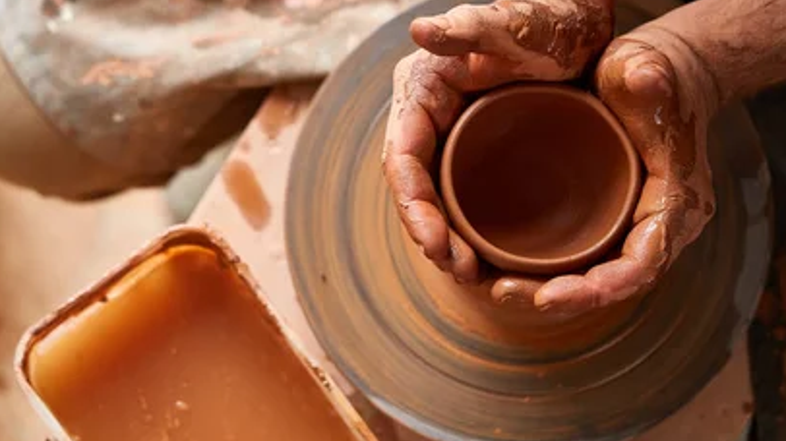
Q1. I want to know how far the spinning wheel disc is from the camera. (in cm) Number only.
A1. 98.7

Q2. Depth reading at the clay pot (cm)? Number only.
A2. 96.6

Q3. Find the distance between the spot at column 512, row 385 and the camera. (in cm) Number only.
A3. 98.6

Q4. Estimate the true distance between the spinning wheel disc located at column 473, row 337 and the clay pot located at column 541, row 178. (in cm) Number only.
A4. 10.3

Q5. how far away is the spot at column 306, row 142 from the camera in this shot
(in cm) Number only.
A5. 101.6

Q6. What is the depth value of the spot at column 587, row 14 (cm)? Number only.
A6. 94.8

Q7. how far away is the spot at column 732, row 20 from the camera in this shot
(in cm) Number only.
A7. 94.1

